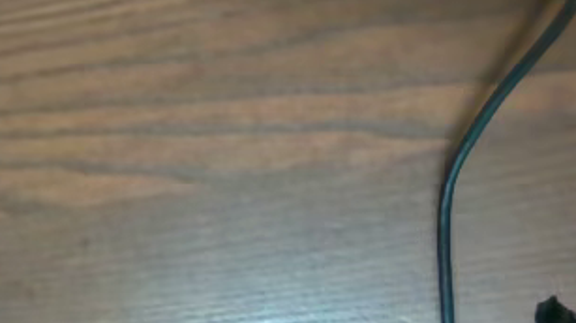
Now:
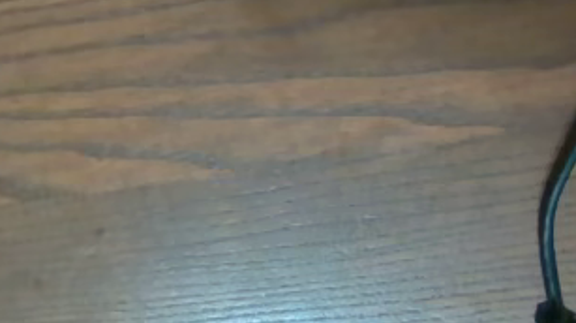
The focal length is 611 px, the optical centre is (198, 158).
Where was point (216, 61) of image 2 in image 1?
[193, 80]
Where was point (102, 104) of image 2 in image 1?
[87, 122]
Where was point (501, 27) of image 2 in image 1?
[459, 45]
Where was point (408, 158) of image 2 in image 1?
[374, 170]
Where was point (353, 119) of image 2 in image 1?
[322, 133]
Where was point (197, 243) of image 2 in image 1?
[178, 253]
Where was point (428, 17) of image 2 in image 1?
[390, 37]
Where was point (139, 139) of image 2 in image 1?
[123, 155]
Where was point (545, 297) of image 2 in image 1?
[505, 300]
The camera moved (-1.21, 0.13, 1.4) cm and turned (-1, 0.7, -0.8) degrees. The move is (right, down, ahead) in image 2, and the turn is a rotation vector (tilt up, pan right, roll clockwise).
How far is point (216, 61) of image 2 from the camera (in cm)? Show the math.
Match in image 1: (193, 80)
Lens distortion: small
With the camera's turn undone = (193, 80) rotated by (1, -0.7, 0.8) degrees = (187, 69)
Shift in x = 187 - 216 = -29 px
Pixels from centre = 187 - 198 = -11 px
Depth = (focal length · move right - pixels from centre · move ahead) / shift = (611 · (-1.21) - (-11) · 1.4) / (-29) = (-739.31 - (-15.4)) / (-29) = -723.91 / (-29) = 25.0 cm
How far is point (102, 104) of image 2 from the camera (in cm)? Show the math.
Match in image 1: (87, 122)
Lens distortion: small
With the camera's turn undone = (87, 122) rotated by (1, -0.7, 0.8) degrees = (80, 110)
Shift in x = 80 - 102 = -22 px
Pixels from centre = 80 - 198 = -118 px
Depth = (focal length · move right - pixels from centre · move ahead) / shift = (611 · (-1.21) - (-118) · 1.4) / (-22) = (-739.31 - (-165.2)) / (-22) = -574.11 / (-22) = 26.1 cm
